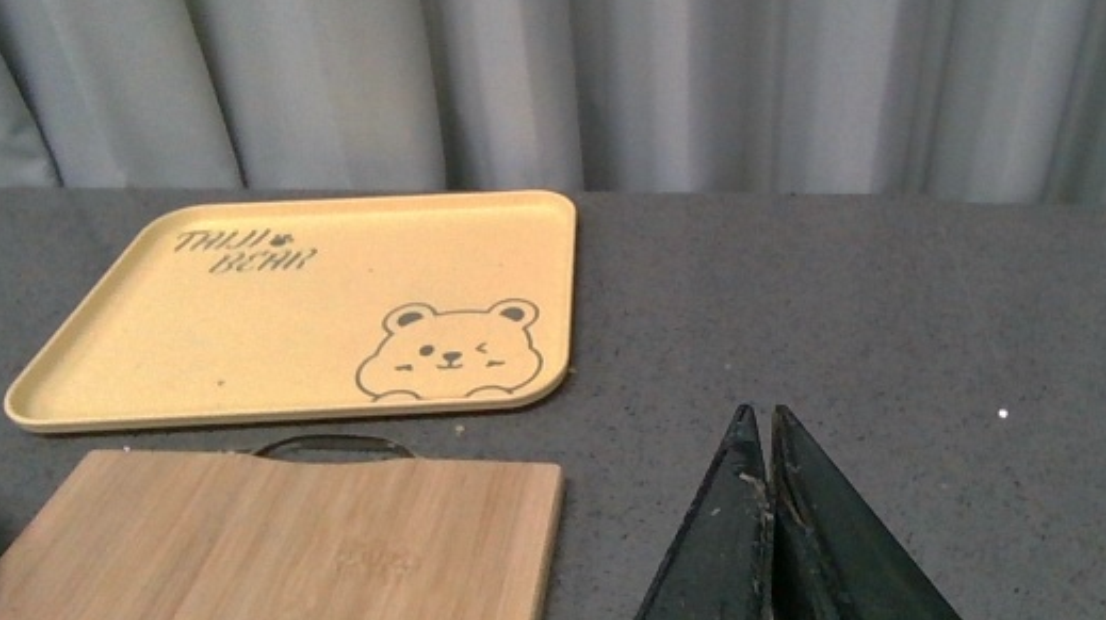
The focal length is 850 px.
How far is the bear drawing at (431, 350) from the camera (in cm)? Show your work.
Physical size: about 9.6 cm
Edge pixels: (374, 353), (534, 346)
Size in the image = sqrt((534 - 374)^2 + (353 - 346)^2) = 160 px
Depth = focal length * physical size / size in the image = 850 * 9.6 / 160 = 51.0 cm
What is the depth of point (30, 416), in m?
0.46
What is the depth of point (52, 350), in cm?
50.5
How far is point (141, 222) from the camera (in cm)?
64.9
